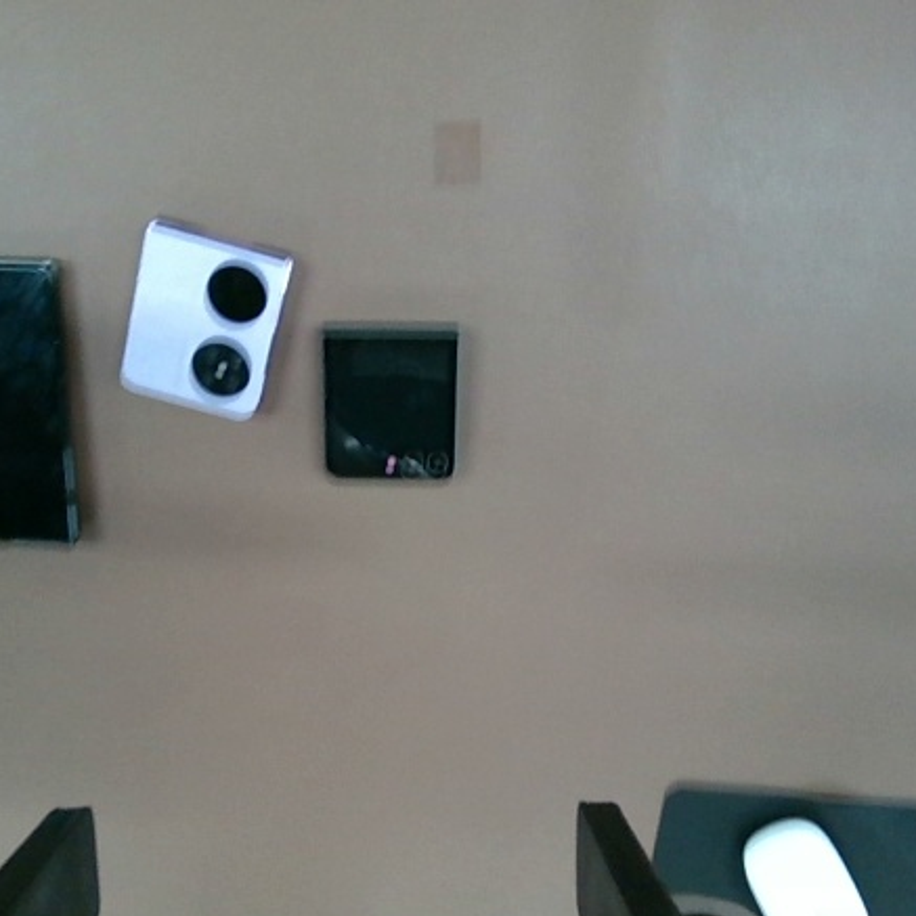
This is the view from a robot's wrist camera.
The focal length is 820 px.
(1) Compute the distance along the gripper's forward axis from the finger tips to the small black flip phone at pixel [390, 401]. (Unit: cm) Return JSON.
Solution: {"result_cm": 28.2}
(2) How much more must the gripper move forward for its fingers to be level with the long black slab phone at pixel [5, 397]? (Unit: cm) Return JSON.
Solution: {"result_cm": 28.5}
(3) Is the long black slab phone at pixel [5, 397] right of the gripper or left of it? Return JSON.
Solution: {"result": "left"}
(4) Give me the in-plane correction for aiming the gripper at the small black flip phone at pixel [390, 401]. (Unit: cm) Return JSON. Positive means right and down.
Solution: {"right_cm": 0.9, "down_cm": -9.7}
